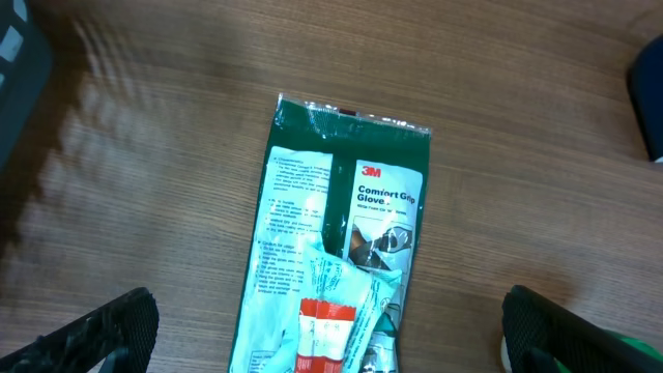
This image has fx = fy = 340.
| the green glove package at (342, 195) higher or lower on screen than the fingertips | higher |
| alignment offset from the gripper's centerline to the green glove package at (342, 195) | right by 7 mm and down by 52 mm |
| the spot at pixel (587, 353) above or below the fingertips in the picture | below |
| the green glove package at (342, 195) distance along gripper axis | 169 mm |
